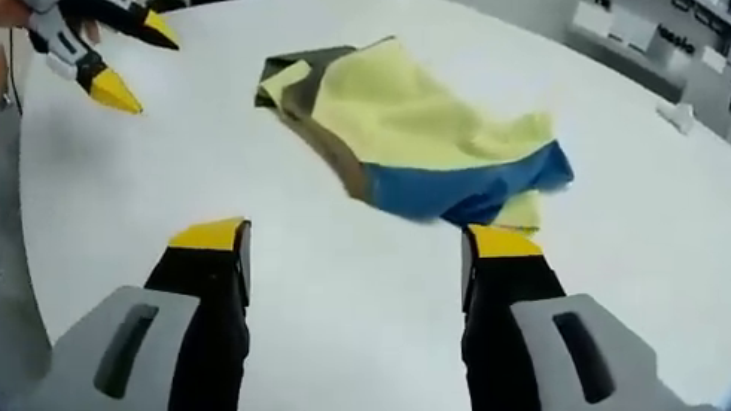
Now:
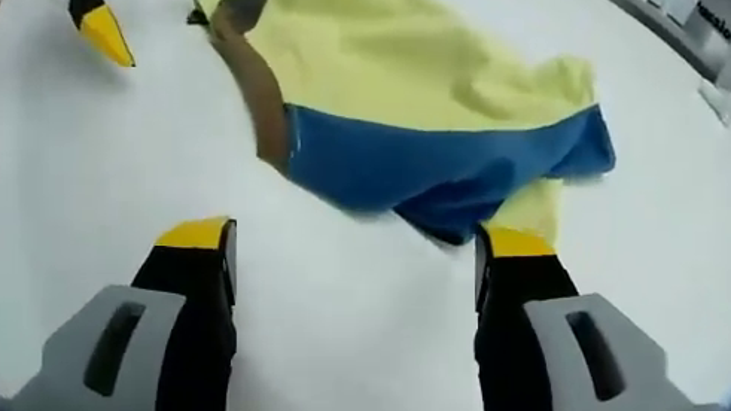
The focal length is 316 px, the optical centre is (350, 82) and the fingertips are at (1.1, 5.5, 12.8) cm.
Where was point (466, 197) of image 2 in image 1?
[481, 204]
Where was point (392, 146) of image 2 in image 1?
[431, 182]
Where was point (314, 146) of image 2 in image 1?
[386, 187]
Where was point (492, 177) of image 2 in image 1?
[494, 191]
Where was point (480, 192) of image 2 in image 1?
[488, 200]
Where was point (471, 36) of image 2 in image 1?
[466, 108]
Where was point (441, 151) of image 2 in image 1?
[460, 180]
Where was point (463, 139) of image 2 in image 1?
[471, 172]
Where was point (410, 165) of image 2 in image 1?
[444, 191]
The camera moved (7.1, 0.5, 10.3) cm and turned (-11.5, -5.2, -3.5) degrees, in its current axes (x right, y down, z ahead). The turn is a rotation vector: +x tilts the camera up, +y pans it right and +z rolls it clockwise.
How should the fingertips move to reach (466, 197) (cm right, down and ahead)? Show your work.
In image 1: (481, 204)
Lens distortion: too large to triangulate
Depth ≈ 14.8 cm
Right of the camera ≈ 6.0 cm
Down from the camera ≈ 5.9 cm
From the fingertips = (right, down, depth) − fingertips = (6.0, 5.9, 14.8) − (1.1, 5.5, 12.8) = (4.9, 0.4, 2.0) cm
Between the fingers? no
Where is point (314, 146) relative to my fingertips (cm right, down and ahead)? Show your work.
In image 1: (386, 187)
Lens distortion: small
With the camera's turn undone = (386, 187) rotated by (11.5, 5.2, 3.5) degrees = (409, 124)
Disparity in x = 409 − 314 = 95 px
Pixels from centre = 409 − 350 = 59 px
Depth = (focal length × move right − pixels from centre × move ahead) / disparity = (316 × 7.1 − 59 × 10.3) / 95 = (2243.6 − 607.7) / 95 = 1635.9 / 95 = 17.2 cm
Right of the camera = (x − centre x) × depth / focal length = (314 − 350) × 17.2 / 316 = -2.0 cm
Down from the camera = (y − centre y) × depth / focal length = (146 − 82) × 17.2 / 316 = 3.5 cm
From the fingertips = (right, down, depth) − fingertips = (-2.0, 3.5, 17.2) − (1.1, 5.5, 12.8) = (-3.1, -2.0, 4.4) cm
Between the fingers? no
